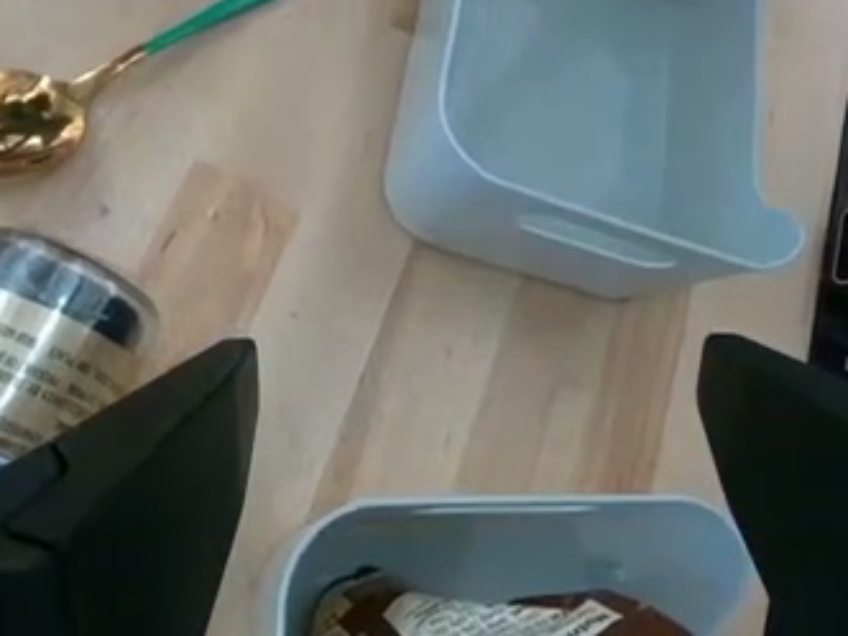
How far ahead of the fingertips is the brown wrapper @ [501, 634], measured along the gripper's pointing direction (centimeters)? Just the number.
5.8
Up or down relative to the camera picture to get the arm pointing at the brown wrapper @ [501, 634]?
down
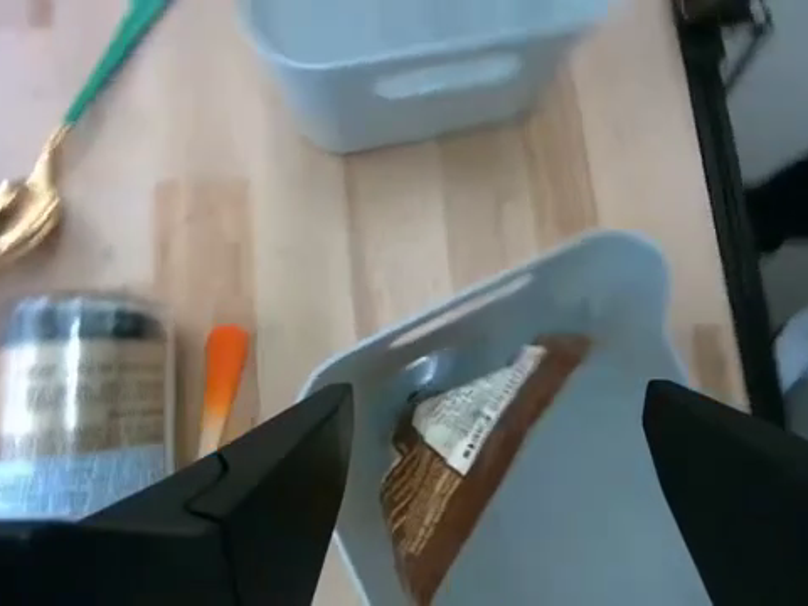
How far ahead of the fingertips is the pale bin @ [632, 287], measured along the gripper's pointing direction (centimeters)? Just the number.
9.8
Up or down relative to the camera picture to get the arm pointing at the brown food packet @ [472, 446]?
down
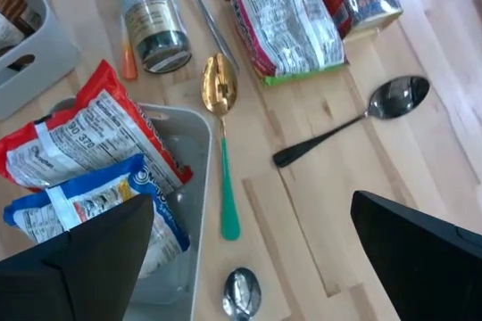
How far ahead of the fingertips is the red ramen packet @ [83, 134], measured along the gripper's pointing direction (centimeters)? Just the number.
11.2
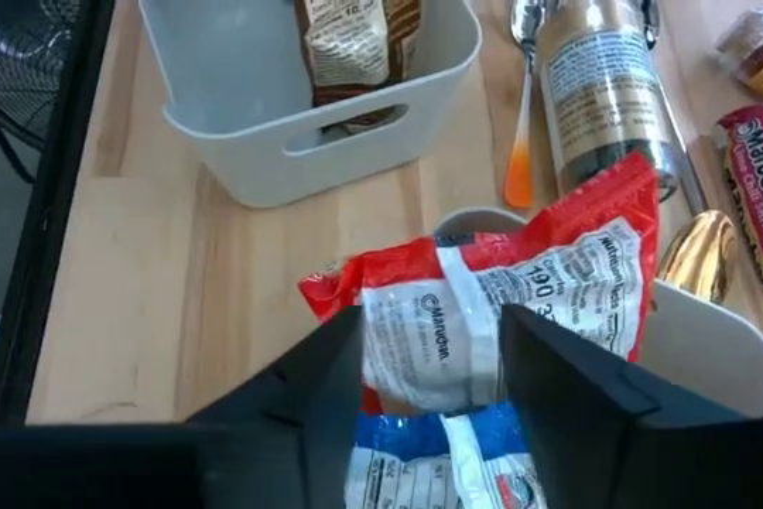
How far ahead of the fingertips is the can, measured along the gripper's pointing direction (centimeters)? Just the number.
15.6
